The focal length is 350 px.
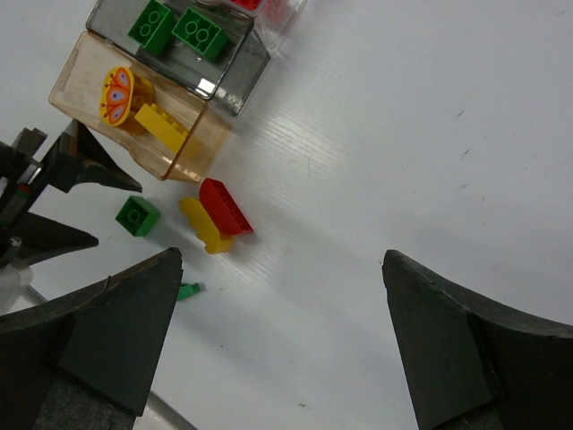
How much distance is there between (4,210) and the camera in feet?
0.693

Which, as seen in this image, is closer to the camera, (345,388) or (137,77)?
(345,388)

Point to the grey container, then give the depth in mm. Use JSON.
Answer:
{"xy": [237, 76], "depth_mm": 322}

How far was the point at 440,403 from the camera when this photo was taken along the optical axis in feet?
0.297

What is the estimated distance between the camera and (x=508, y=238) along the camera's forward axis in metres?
0.302

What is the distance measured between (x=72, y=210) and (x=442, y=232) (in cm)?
40.7

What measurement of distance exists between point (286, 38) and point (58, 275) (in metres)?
0.375

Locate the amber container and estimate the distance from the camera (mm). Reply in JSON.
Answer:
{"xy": [135, 107], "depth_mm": 365}

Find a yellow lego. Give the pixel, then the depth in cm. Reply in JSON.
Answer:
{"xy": [162, 125], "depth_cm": 34.8}

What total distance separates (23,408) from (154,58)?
0.401 m

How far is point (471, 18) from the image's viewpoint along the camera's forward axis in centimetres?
31.7

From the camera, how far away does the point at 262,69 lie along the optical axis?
0.355m

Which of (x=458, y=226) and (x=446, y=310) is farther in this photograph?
(x=458, y=226)

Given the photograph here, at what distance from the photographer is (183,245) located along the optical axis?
37.5 centimetres

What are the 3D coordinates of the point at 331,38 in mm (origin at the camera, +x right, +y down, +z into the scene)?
(38, -174, 347)

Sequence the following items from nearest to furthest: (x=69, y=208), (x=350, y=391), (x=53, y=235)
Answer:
(x=53, y=235), (x=350, y=391), (x=69, y=208)

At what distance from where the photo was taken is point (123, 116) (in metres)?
0.358

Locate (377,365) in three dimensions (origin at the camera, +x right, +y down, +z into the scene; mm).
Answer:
(77, 141, 323)

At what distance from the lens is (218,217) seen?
13.12 inches

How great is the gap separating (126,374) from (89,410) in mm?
17
